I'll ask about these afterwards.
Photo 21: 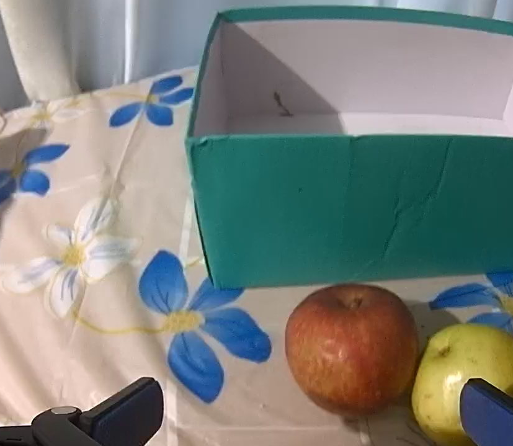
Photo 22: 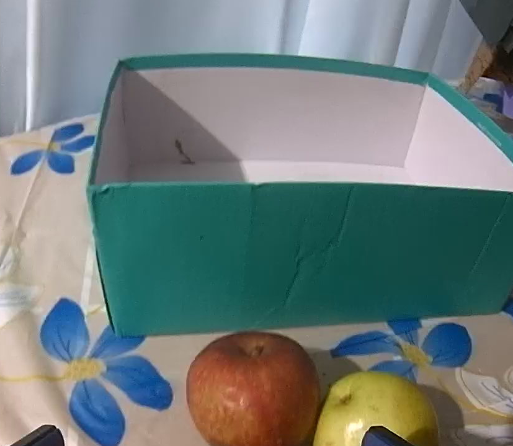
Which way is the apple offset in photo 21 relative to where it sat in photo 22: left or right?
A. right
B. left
A
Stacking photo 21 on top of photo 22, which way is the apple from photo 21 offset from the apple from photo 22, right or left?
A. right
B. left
A
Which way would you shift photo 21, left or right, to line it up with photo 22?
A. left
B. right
A
